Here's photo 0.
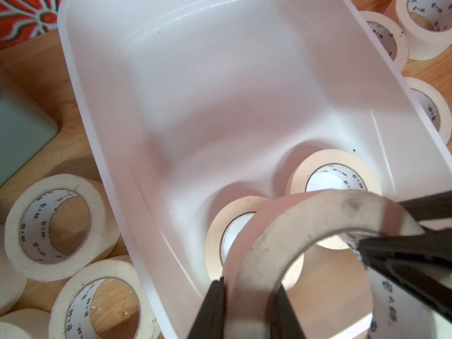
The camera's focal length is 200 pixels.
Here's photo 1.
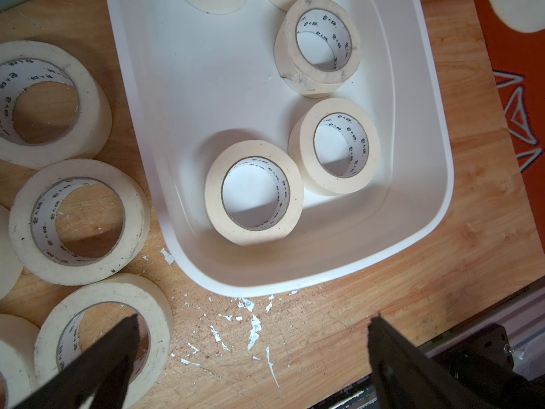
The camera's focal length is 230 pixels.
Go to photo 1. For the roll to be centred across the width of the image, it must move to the right.
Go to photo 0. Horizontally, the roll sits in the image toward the left.
